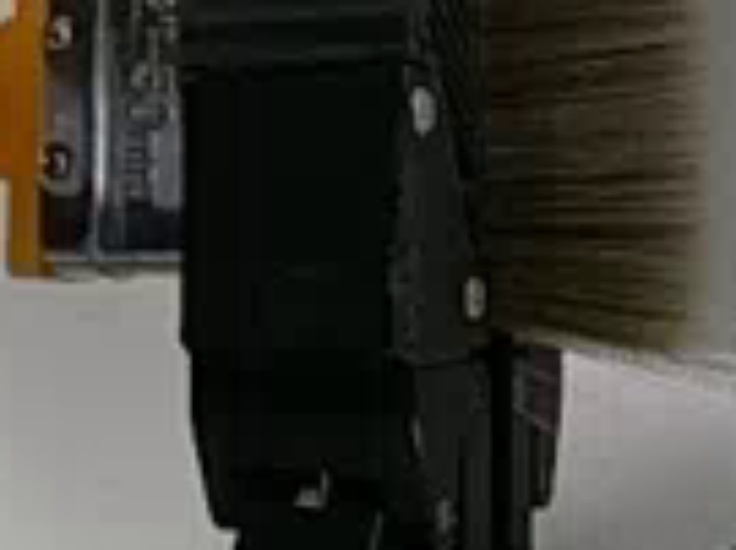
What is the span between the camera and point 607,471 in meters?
0.46

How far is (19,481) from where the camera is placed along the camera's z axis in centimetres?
35.3

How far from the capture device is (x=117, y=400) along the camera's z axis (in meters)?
0.36

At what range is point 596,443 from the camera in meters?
0.45

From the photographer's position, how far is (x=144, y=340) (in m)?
0.35

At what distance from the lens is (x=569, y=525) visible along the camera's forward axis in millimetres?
462

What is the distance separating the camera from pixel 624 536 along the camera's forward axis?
477 millimetres

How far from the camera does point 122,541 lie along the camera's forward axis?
1.235 feet
